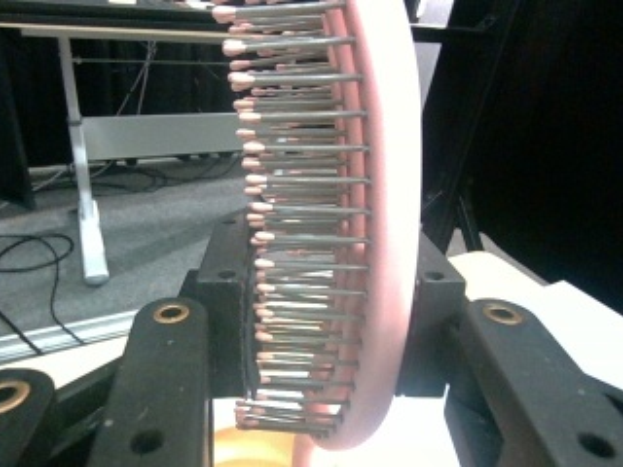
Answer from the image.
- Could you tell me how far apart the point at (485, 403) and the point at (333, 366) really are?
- 2.6 cm.
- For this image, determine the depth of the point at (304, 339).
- 8.3 cm.
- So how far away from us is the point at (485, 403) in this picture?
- 7.0 cm.
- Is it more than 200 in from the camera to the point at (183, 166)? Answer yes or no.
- No.
